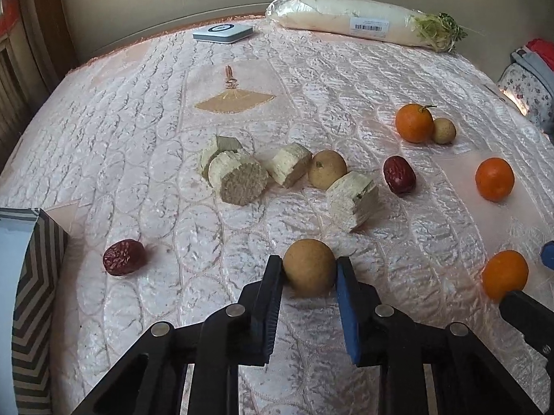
What horizontal direction, left or right, takes the round brown fruit located at (309, 261) to the red date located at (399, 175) in this picture?
(a) right (b) left
Answer: a
Is the round brown fruit located at (309, 261) too wide to fit in the gripper, which opens to 0.5 inches?
(a) Yes (b) No
Answer: a
To put the round brown fruit located at (309, 261) at the red date, which way in the frame must it move? Choose up or down.
(a) up (b) down
Answer: a
